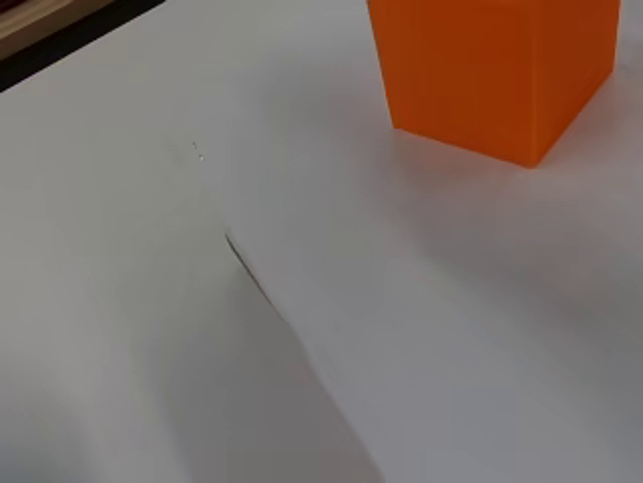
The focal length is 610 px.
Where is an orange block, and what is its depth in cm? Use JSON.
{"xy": [501, 69], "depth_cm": 29.2}
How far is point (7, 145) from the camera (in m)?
0.475
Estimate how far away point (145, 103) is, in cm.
46.3
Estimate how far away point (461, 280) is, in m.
0.285
